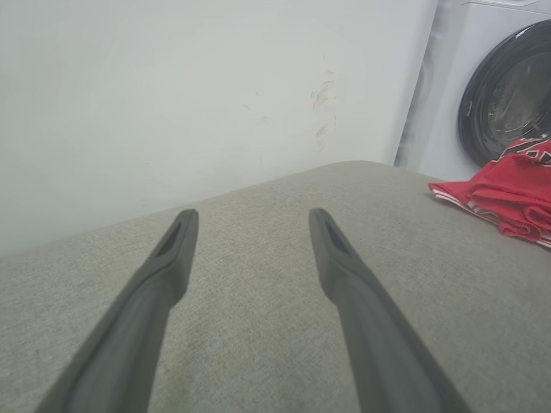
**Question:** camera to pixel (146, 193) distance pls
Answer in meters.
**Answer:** 0.472 m.

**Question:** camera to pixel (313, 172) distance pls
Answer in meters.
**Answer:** 0.498 m.

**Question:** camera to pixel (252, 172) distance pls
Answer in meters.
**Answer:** 0.624 m.

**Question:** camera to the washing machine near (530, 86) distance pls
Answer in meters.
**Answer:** 0.775 m.

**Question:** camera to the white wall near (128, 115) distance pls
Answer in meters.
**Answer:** 0.407 m.

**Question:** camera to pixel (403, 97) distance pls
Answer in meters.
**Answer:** 0.944 m.

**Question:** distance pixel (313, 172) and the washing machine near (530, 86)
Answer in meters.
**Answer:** 0.764 m.

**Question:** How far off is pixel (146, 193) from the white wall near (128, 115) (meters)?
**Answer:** 0.131 m.

